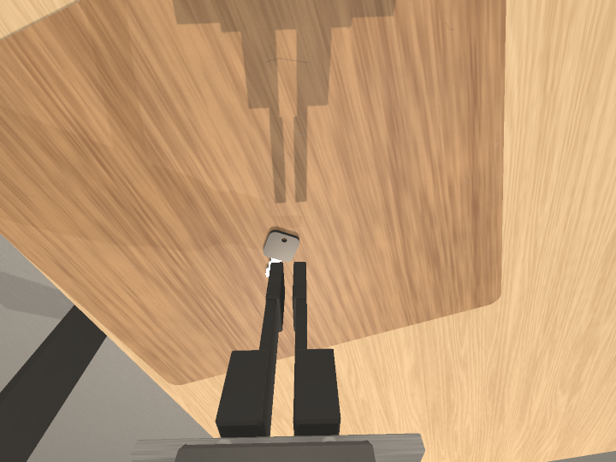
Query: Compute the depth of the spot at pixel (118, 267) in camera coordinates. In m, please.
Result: 0.226 meters.
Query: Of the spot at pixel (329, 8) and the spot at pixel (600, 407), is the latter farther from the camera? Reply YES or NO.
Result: YES.
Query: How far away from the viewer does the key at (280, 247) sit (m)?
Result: 0.219 meters.
